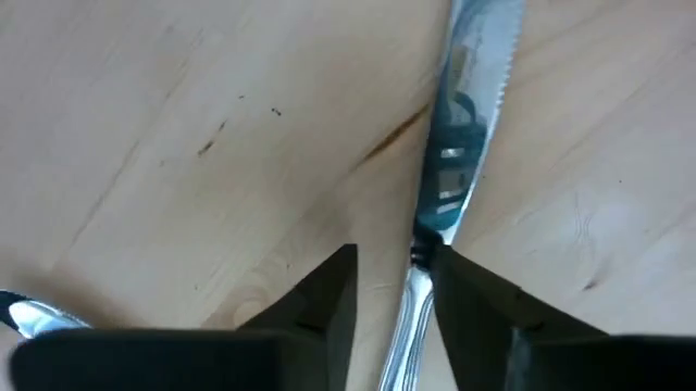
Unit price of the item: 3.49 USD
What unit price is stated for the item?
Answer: The stated unit price is 3.49 USD.
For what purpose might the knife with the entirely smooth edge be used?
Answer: The knife's edge is not entirely smooth, as part of it is visibly serrated.
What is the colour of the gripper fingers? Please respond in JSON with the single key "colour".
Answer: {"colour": "black"}
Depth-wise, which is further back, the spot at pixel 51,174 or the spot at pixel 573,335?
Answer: spot at pixel 51,174
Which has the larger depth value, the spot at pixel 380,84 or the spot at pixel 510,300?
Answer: spot at pixel 380,84
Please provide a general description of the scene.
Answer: A shiny metal knife lies on a light wooden surface, with its handle between the two dark fingers of a gripper. Part of another shiny metal object is visible at the left edge. The wood shows grain and several small dark marks.
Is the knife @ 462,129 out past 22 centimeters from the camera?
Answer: No.
